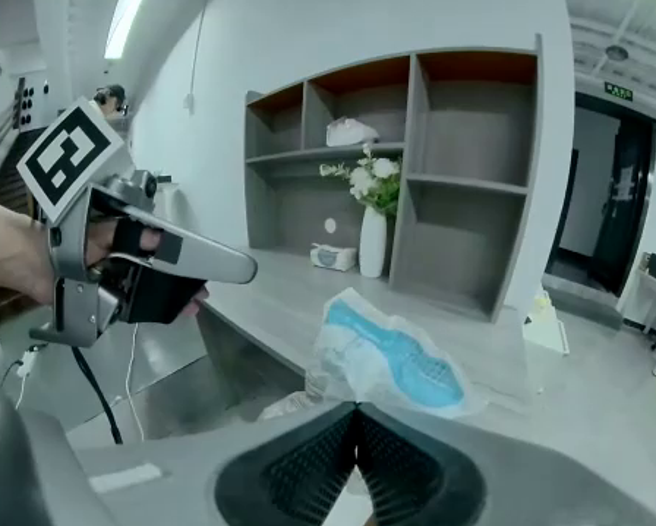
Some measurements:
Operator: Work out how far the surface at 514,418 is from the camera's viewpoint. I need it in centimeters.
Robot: 17 cm
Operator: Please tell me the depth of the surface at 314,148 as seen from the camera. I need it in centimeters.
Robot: 63 cm
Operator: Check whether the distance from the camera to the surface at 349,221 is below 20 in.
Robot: nope
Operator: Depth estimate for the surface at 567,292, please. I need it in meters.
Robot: 1.97 m
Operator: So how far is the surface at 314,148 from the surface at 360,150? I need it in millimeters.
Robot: 186 mm
